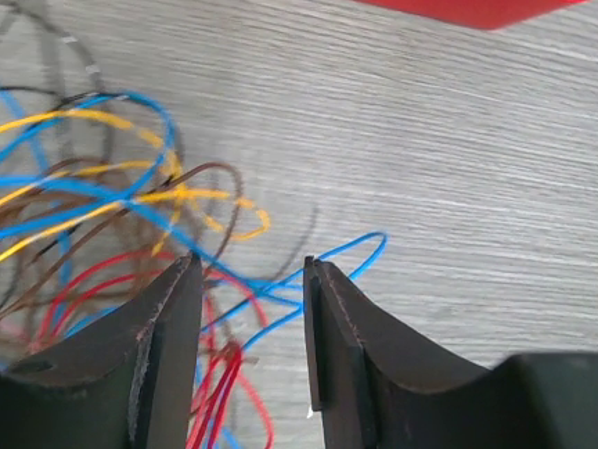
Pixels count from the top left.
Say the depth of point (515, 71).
Roughly 0.271 metres from the viewpoint.
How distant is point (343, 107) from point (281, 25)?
About 0.045 metres apart.
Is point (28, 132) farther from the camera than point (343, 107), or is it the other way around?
point (343, 107)
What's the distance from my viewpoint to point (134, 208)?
Estimated at 0.215 metres.
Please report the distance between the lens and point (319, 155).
Roughly 0.244 metres from the viewpoint.
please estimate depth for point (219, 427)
Its depth is about 0.230 metres.
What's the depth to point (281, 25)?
The camera is 0.231 metres from point (281, 25).
